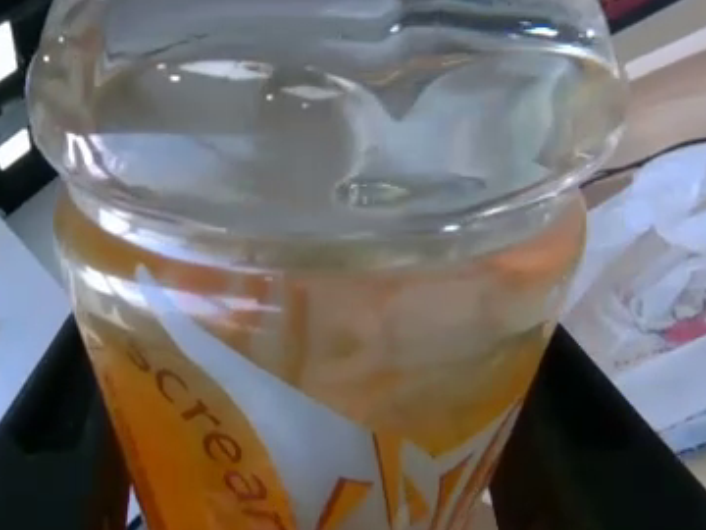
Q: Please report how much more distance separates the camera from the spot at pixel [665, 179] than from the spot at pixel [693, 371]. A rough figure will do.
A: Just about 11 centimeters.
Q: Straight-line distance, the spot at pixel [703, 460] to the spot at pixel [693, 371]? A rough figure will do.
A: My estimate is 6 centimeters.
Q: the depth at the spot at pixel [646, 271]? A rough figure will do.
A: Its depth is about 62 centimeters.
